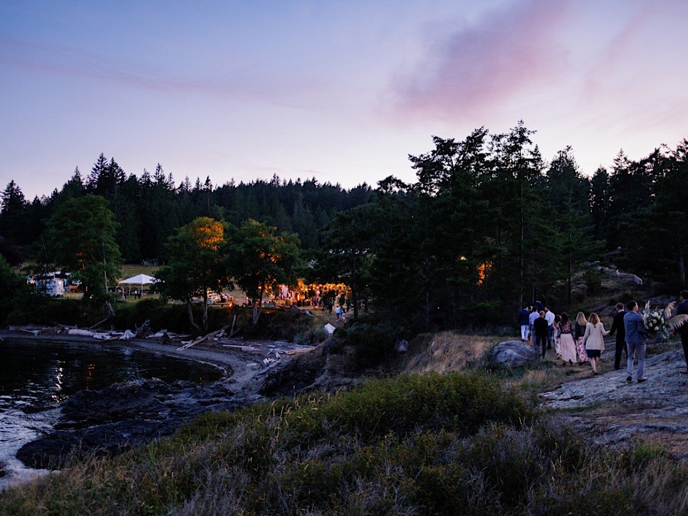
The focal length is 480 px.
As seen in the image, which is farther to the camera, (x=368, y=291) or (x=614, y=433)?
(x=368, y=291)

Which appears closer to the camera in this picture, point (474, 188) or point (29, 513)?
point (29, 513)

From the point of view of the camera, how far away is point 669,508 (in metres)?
5.79

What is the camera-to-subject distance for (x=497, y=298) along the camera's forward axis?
96.8 ft

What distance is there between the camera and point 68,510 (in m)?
6.16

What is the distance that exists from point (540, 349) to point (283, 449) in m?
15.7

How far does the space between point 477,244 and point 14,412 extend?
24.4m

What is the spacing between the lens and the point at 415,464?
23.0ft

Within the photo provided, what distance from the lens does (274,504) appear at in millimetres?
6158

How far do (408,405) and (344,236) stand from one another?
24.6 m

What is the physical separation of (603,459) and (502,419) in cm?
247

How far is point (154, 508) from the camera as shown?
6.03m

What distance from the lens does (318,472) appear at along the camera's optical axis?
264 inches

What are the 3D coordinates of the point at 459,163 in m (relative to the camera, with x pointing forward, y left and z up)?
(30.12, -7.19, 5.89)

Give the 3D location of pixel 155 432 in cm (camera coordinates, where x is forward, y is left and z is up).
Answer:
(1622, 650, -599)

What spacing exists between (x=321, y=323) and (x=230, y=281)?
1058 centimetres

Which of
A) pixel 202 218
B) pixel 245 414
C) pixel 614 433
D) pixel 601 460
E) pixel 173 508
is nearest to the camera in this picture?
pixel 173 508

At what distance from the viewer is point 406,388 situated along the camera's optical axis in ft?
36.7

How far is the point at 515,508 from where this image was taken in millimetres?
6007

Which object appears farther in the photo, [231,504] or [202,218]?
[202,218]

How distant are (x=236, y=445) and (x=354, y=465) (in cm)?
223

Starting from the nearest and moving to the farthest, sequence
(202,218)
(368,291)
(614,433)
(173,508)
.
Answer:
1. (173,508)
2. (614,433)
3. (368,291)
4. (202,218)

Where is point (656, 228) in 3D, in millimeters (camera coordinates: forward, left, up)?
(32579, -20883, 1986)
